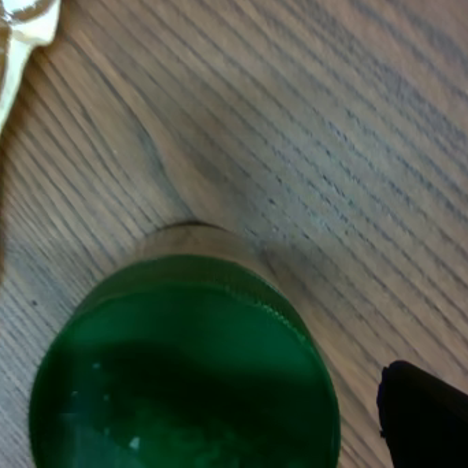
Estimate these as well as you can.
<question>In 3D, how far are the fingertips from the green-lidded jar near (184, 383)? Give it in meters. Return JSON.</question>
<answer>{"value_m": 0.008}</answer>
